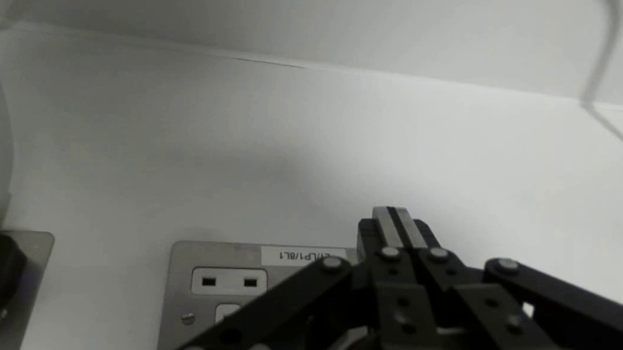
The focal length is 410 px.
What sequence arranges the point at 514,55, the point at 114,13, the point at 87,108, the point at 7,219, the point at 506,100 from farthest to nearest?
the point at 506,100 → the point at 514,55 → the point at 114,13 → the point at 87,108 → the point at 7,219

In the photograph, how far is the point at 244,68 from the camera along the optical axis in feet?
1.04

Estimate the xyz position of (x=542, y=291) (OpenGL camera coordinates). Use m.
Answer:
(0.061, -0.031, -0.107)

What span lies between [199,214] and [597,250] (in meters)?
0.28

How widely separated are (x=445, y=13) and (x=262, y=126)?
0.526 feet

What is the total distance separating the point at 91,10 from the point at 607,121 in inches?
17.69

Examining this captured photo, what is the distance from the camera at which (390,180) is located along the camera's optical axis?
0.29 meters

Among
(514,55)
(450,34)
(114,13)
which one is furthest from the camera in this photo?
(514,55)

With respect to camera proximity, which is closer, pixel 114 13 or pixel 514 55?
pixel 114 13

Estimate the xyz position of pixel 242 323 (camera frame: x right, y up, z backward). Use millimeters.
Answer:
(-16, -35, -93)

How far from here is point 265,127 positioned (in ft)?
0.95

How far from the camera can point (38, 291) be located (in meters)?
0.20

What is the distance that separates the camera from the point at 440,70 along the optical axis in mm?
350

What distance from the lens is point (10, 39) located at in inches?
11.22

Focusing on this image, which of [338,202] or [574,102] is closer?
[338,202]

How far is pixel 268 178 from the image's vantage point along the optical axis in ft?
0.87

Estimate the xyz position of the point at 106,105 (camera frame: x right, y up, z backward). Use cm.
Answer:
(-13.6, 4.6, -27.1)

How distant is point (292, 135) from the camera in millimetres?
291

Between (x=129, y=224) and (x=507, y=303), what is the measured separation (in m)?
0.20

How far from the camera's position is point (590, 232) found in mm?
299

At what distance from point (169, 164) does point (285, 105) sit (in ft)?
0.32

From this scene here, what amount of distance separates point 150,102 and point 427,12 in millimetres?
210

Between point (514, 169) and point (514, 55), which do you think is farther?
point (514, 55)
